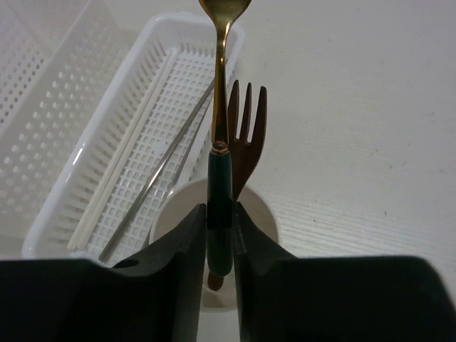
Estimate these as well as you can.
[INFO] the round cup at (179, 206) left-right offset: 2.6 cm left
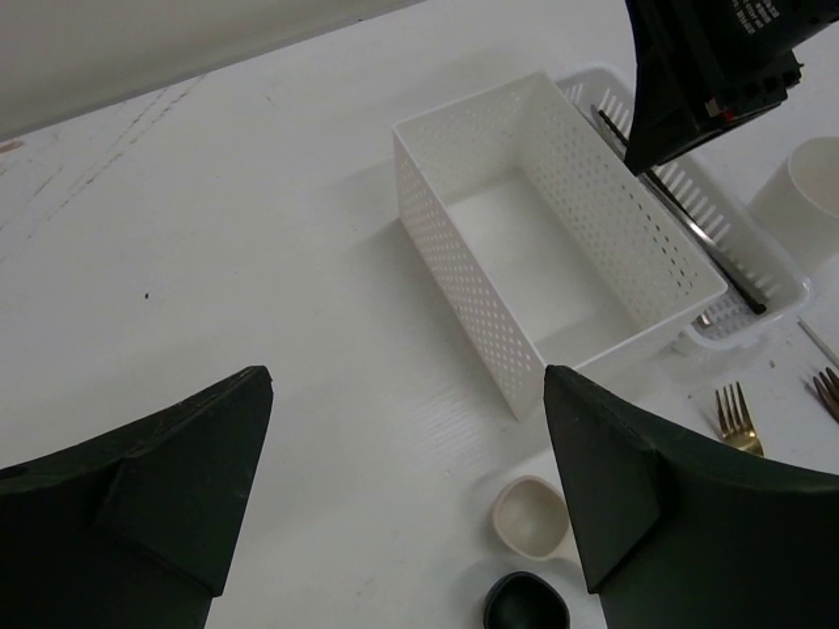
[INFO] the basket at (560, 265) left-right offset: 11.4 cm right
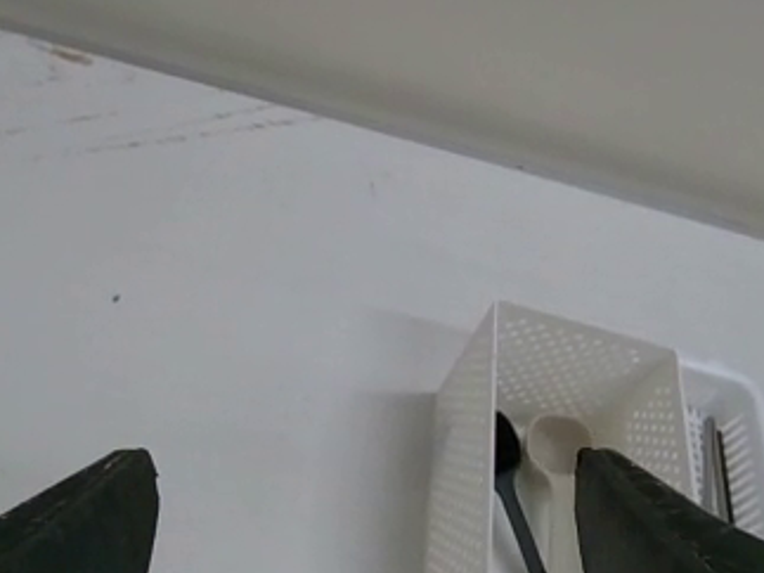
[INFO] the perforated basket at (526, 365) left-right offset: 8.7 cm right
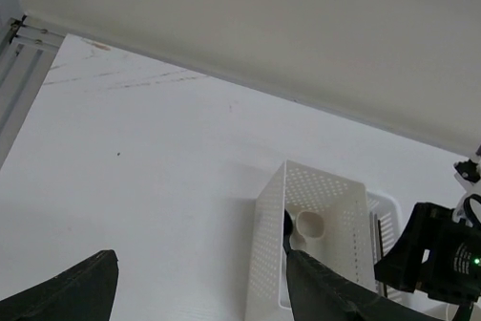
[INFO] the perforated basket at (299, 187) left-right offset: 12.5 cm right
